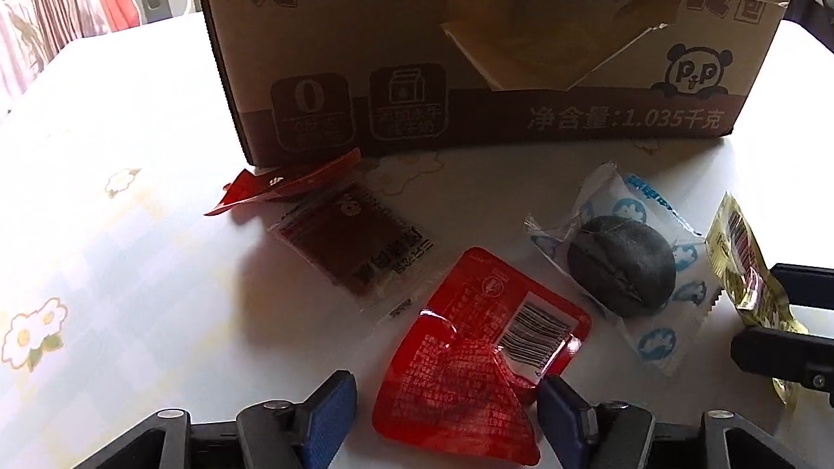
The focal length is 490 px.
Q1. Suppose I flip the picture like a mirror. Where does the barcode at (534, 335) land relative to the brown packet at (753, 291): left or right?
A1. Right.

Q2. If the box drawn around the brown packet at (753, 291) is expanded until it covers the red packet at (466, 370) too, which vertical edge of the box stays where it was, the left or right one?
A2. Right.

